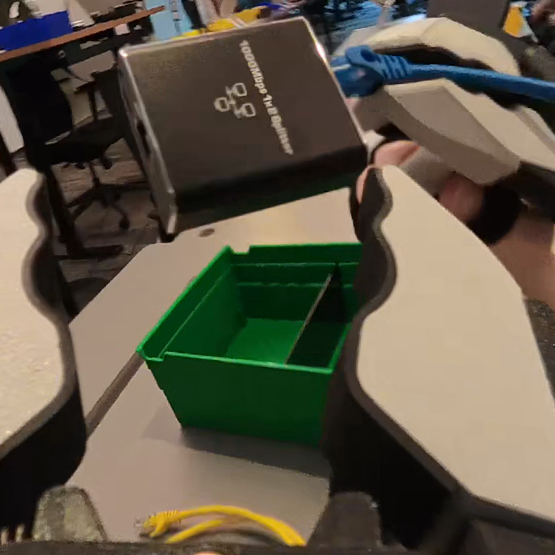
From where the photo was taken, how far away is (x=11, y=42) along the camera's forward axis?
2220 mm

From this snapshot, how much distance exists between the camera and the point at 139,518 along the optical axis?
497 millimetres

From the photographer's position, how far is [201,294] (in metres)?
0.633

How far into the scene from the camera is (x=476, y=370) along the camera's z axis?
0.269ft

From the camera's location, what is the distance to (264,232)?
0.983 metres

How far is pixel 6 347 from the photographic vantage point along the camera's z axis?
0.076 m

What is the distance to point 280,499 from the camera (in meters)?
0.489
